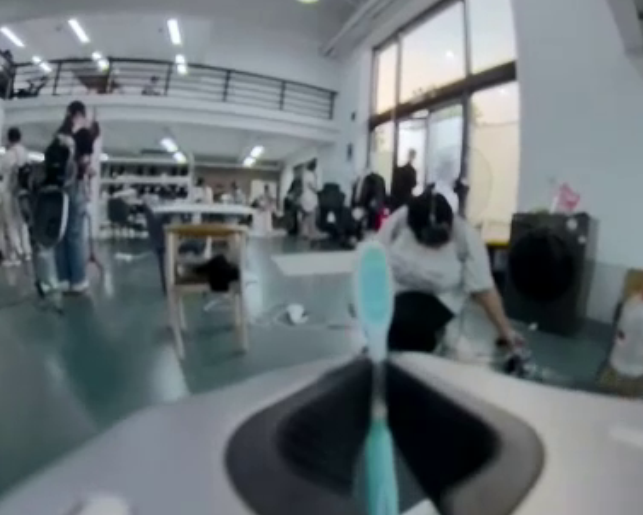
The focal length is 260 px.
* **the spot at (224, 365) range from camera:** 1.24 metres
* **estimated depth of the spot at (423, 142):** 3.63 metres
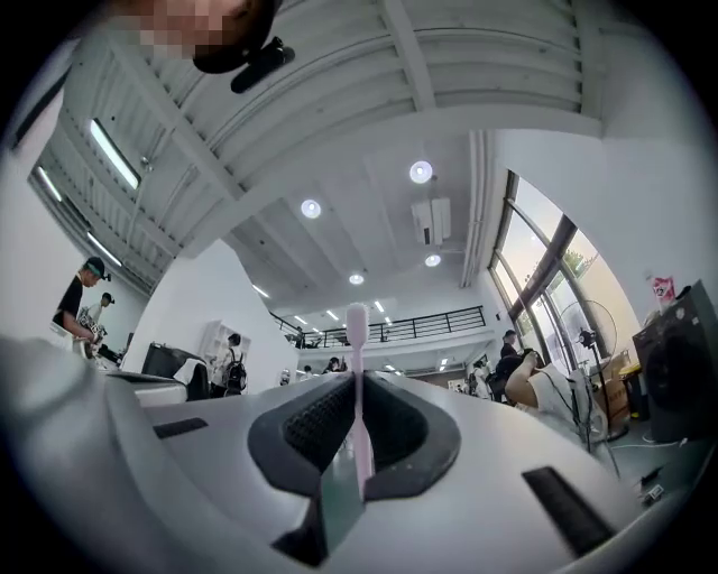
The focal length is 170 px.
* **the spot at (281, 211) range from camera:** 4.82 metres
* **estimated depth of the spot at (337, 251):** 6.28 metres
